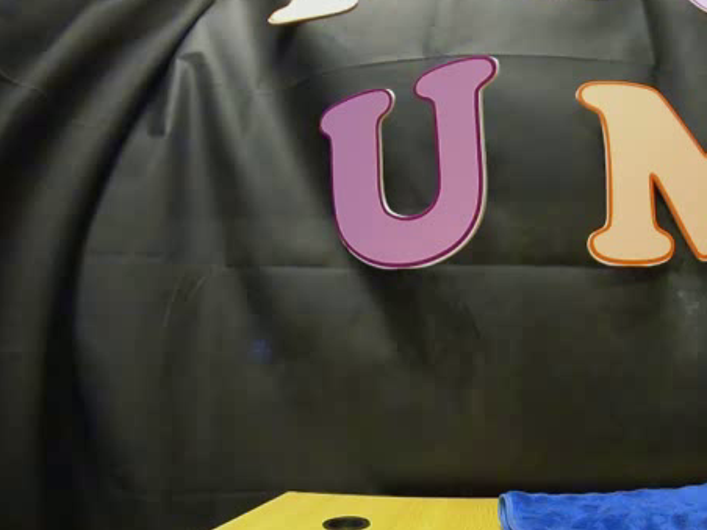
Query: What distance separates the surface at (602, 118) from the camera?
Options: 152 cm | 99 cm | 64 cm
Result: 64 cm
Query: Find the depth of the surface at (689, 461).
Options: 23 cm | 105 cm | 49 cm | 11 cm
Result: 49 cm
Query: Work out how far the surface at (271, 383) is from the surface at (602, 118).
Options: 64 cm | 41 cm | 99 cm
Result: 64 cm
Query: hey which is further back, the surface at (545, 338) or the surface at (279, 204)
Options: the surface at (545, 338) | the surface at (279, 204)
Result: the surface at (279, 204)
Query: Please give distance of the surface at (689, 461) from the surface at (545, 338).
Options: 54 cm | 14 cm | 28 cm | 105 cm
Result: 28 cm
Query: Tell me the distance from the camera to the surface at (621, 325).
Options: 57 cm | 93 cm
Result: 57 cm
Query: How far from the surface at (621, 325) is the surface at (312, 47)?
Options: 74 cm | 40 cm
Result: 74 cm
